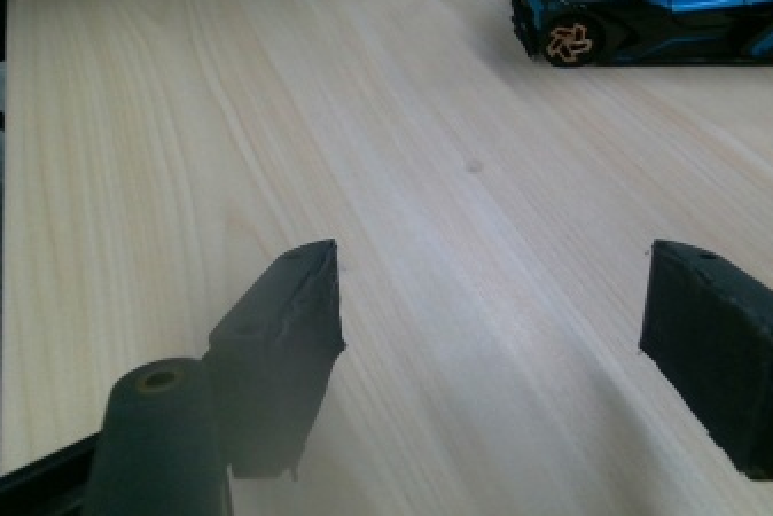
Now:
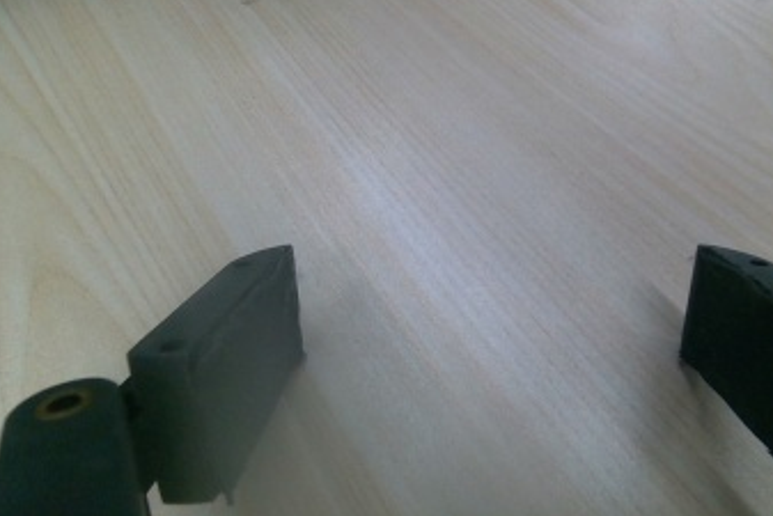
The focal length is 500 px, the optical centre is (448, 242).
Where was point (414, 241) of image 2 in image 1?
[669, 469]
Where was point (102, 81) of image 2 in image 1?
[345, 245]
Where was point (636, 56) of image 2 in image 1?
out of view
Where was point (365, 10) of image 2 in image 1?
[587, 185]
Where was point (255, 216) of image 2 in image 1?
[503, 417]
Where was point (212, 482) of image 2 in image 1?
on the gripper
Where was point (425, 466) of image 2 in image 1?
out of view
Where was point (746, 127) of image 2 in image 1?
out of view
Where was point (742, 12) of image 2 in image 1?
out of view
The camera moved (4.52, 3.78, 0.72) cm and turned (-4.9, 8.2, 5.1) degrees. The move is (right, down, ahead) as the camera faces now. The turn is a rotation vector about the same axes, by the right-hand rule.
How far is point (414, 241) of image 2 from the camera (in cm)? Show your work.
Match in image 1: (669, 469)
Lens distortion: small
Corrected for the turn = (669, 469) rotated by (4.9, -8.2, -5.1) degrees = (598, 394)
Disparity in x = 598 - 414 = 184 px
Pixels from centre = 598 - 448 = 150 px
Depth = (focal length * move right - pixels from centre * move ahead) / disparity = (500 * 4.52 - 150 * 0.72) / 184 = (2260 - 108) / 184 = 2152 / 184 = 11.7 cm
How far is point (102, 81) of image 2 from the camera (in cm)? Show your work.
Match in image 1: (345, 245)
Lens distortion: small
Corrected for the turn = (345, 245) rotated by (4.9, -8.2, -5.1) degrees = (266, 214)
Disparity in x = 266 - 102 = 164 px
Pixels from centre = 266 - 448 = -182 px
Depth = (focal length * move right - pixels from centre * move ahead) / disparity = (500 * 4.52 - (-182) * 0.72) / 164 = (2260 - (-131.04)) / 164 = 2391.04 / 164 = 14.6 cm
